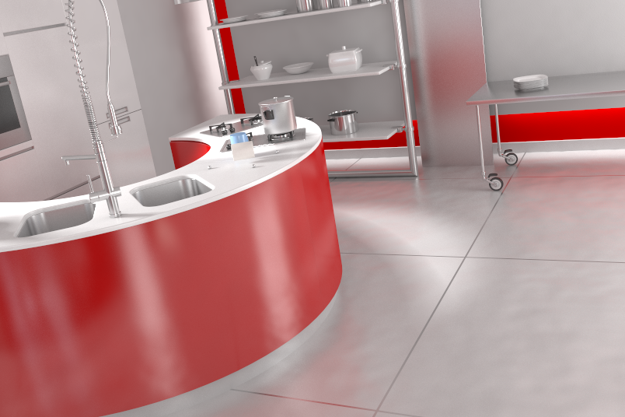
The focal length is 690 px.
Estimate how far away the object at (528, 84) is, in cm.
492.4
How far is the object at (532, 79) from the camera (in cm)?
491.8
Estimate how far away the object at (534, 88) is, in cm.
493.0
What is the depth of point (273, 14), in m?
5.635
